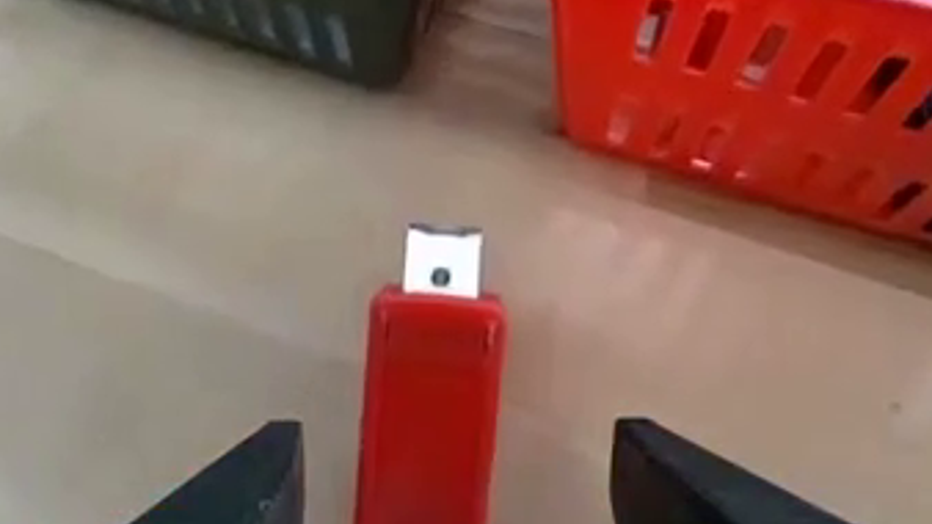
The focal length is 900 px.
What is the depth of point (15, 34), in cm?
17.0
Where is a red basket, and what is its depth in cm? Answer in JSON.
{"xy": [922, 81], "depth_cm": 10.6}
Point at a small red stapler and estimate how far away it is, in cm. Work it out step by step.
Position in the image: (426, 426)
Opposite edges: (362, 406), (497, 418)
Span in the image = sqrt((497 - 362)**2 + (418 - 406)**2) = 136 px
True span ~ 1.6 cm
Distance from the camera = focal length * true span / span in the image = 900 * 1.6 / 136 = 10.6 cm
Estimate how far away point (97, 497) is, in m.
0.129
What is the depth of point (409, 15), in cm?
13.3
